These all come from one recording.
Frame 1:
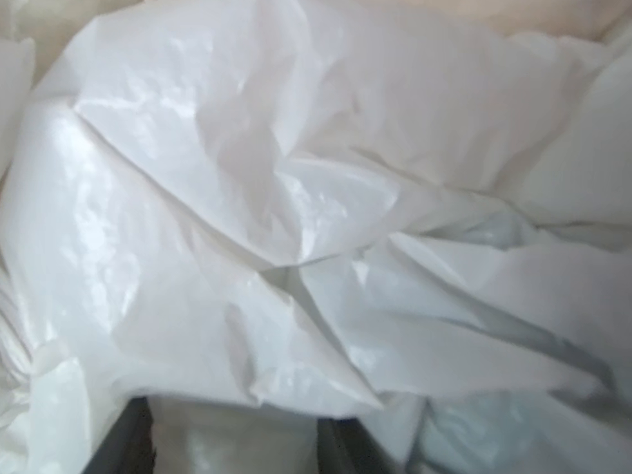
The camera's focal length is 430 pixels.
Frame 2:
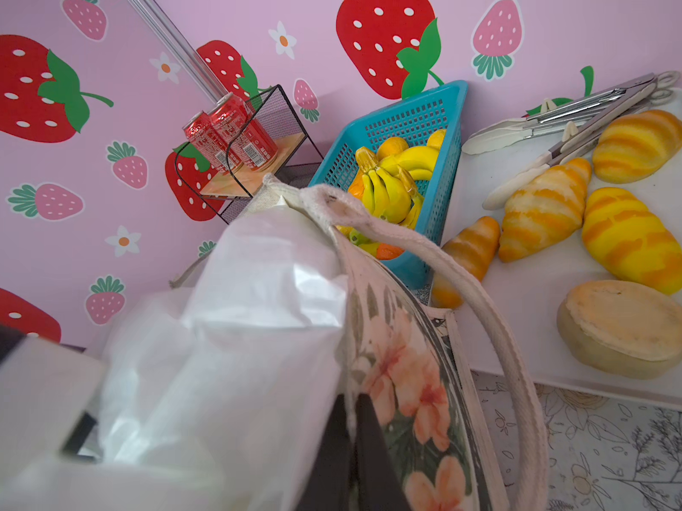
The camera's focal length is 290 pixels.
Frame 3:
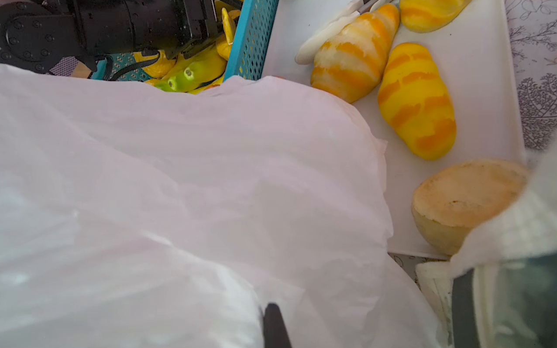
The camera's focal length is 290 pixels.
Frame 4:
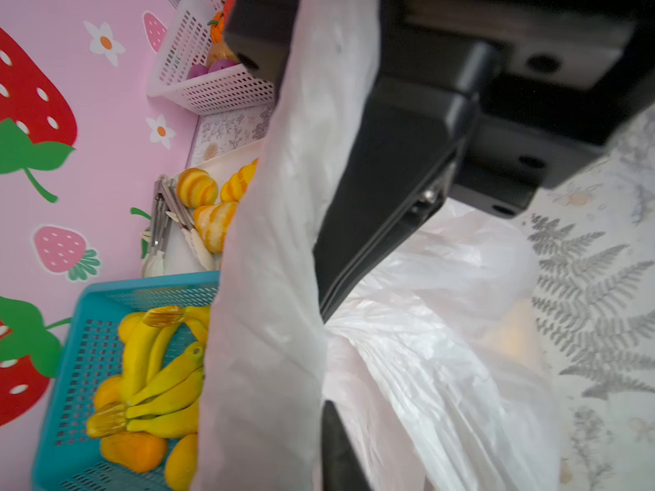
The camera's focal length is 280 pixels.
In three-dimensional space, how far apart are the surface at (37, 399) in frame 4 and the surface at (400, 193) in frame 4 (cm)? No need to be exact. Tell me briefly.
Around 58cm, point to point.

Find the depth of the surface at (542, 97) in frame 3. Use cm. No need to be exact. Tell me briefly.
Looks like 27cm.

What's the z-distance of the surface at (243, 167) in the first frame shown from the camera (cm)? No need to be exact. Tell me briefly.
I'd say 7cm.

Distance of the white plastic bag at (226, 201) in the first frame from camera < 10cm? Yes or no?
yes

